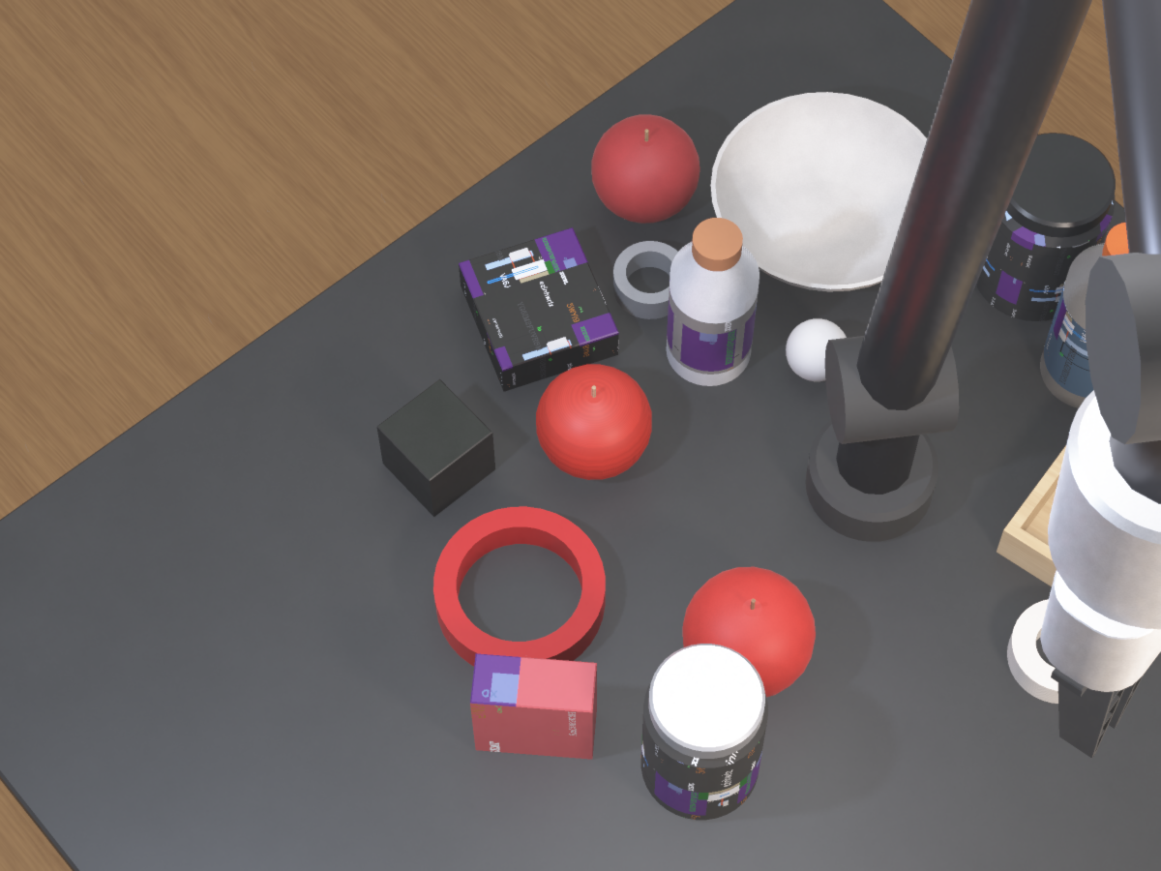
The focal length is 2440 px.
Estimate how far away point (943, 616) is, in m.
1.476
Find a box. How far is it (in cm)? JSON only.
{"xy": [534, 705], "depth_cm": 136.9}
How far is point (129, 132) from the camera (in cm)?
247.1
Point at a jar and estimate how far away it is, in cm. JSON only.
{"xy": [703, 732], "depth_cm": 132.3}
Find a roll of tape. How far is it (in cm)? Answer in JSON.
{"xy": [513, 532], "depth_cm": 148.6}
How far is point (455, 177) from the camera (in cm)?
244.2
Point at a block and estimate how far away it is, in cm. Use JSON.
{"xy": [436, 447], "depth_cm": 147.5}
